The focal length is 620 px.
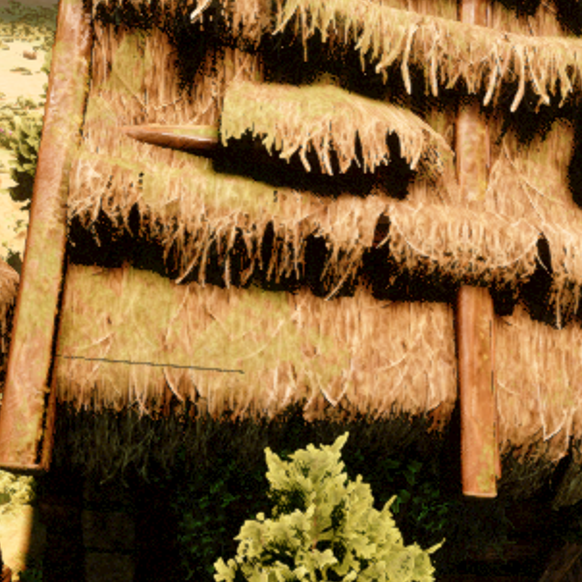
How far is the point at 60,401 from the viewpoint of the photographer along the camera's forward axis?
2.78m

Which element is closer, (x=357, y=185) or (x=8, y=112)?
(x=357, y=185)

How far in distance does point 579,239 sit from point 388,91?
1274mm

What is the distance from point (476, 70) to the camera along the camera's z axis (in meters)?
3.59

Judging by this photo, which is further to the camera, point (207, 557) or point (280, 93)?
point (207, 557)

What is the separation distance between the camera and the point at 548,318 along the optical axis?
335 cm

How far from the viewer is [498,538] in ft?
13.2

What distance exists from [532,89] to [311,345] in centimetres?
192

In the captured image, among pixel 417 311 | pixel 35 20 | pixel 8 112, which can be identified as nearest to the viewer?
pixel 417 311

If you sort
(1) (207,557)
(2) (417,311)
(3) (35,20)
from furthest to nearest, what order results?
(3) (35,20) → (1) (207,557) → (2) (417,311)

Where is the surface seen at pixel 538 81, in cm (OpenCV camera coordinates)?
(133, -106, 360)

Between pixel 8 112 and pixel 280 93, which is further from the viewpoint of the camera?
pixel 8 112

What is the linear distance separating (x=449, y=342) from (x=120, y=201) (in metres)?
1.71

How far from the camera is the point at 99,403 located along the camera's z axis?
2803mm

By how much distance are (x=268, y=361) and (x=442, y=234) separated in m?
1.07

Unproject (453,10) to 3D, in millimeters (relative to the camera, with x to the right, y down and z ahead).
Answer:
(911, -1496, 3848)

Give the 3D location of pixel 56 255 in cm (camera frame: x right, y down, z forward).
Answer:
(-104, -13, 285)

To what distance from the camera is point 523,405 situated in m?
3.11

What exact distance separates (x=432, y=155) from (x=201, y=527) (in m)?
2.56

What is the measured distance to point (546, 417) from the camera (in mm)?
3127

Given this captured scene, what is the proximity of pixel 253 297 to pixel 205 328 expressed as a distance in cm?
29

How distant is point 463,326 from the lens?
10.2 feet

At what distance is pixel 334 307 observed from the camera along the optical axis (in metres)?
3.13
